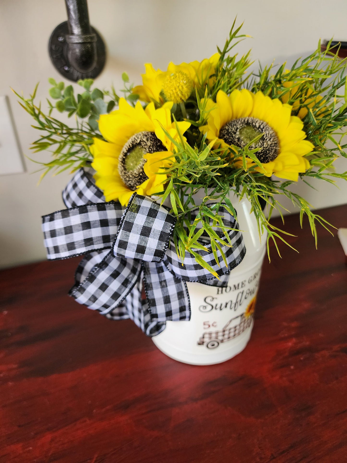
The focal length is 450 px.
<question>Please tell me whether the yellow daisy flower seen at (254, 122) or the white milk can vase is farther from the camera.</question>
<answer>My answer is the white milk can vase.</answer>
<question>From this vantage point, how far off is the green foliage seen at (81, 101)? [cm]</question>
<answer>43.3 cm or so.</answer>
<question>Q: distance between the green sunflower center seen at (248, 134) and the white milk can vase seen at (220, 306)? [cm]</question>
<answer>Straight line: 19.1 cm.</answer>
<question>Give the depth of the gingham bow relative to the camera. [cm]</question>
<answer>I'd say 41.9 cm.</answer>
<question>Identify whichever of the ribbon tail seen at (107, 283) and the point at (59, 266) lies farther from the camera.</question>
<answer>I think the point at (59, 266).</answer>
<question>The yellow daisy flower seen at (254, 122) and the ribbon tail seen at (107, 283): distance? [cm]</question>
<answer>I get 22.3 cm.</answer>
